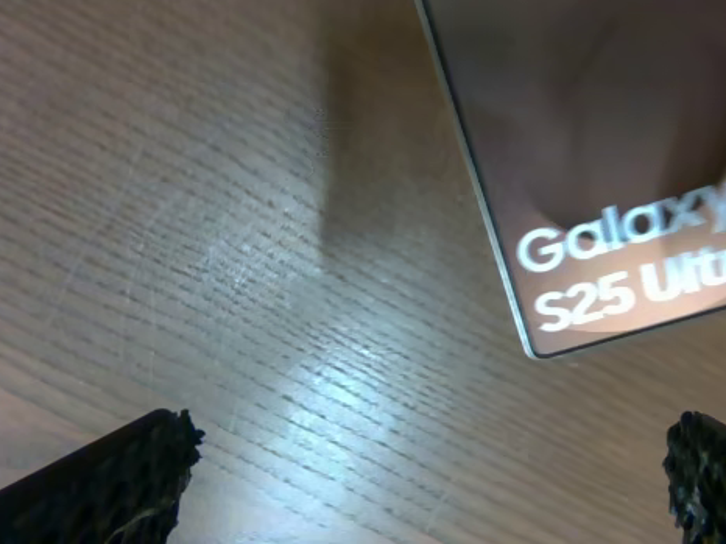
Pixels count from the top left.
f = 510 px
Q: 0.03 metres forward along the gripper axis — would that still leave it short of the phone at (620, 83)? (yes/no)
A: Yes
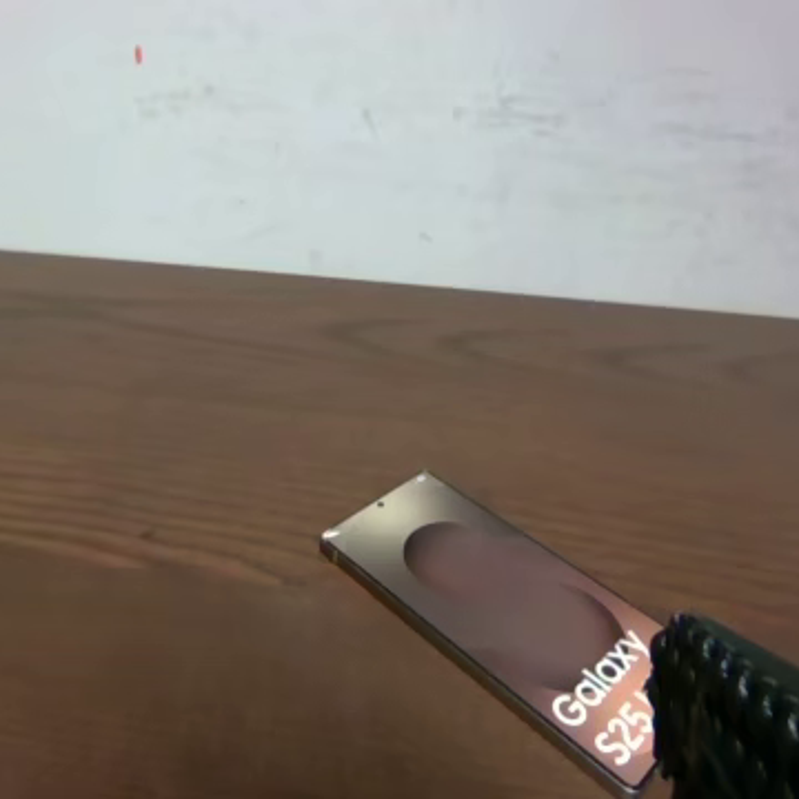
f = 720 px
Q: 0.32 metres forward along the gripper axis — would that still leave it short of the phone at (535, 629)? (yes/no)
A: No
